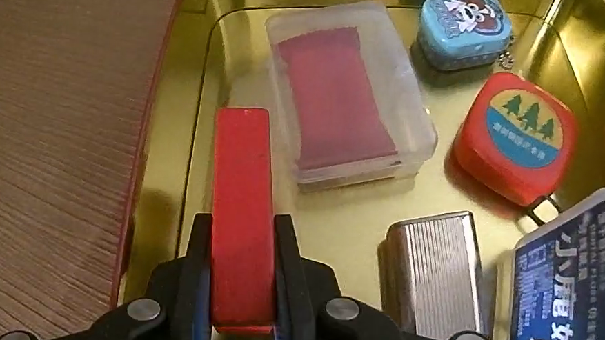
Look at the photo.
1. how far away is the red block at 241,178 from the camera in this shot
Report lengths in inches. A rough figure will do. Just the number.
4
